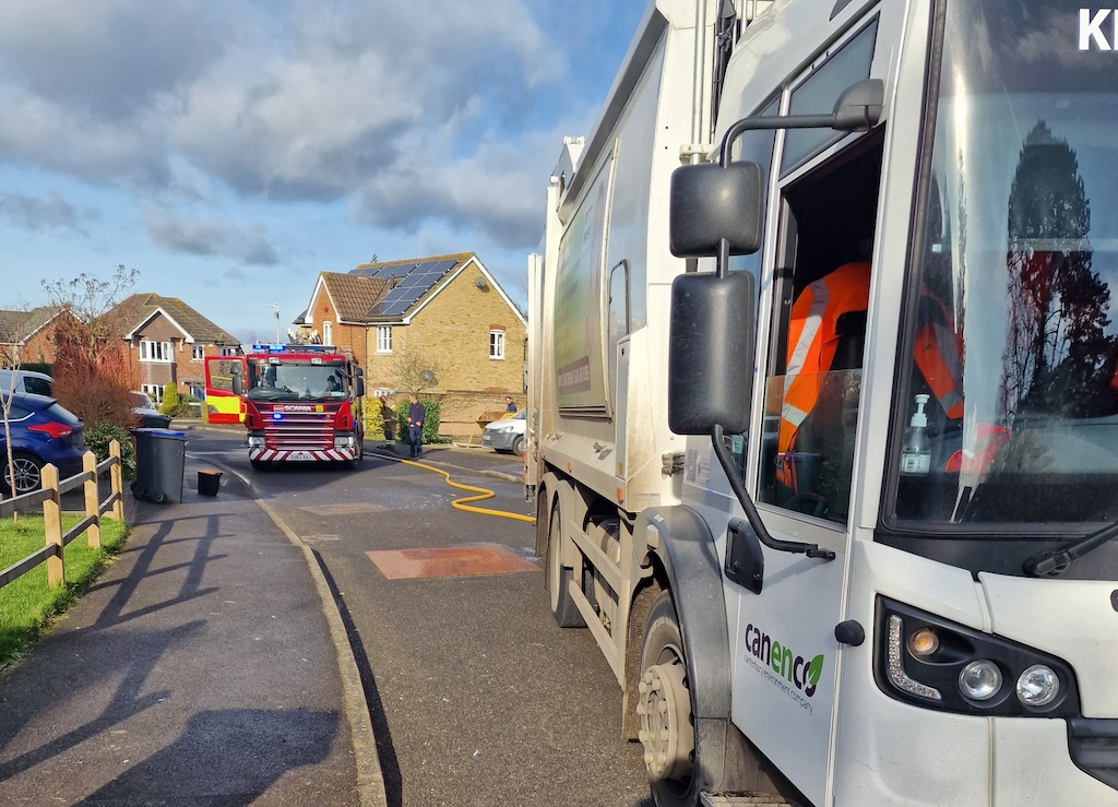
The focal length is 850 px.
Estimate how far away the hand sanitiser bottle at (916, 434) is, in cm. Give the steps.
Edge pixels: (920, 393), (915, 474)
Actual span ≈ 18.9 cm
Span in the image = √((920 − 915)² + (474 − 393)²) = 81 px
Distance = focal length × actual span ÷ span in the image = 850 × 18.9 ÷ 81 = 198.3 cm
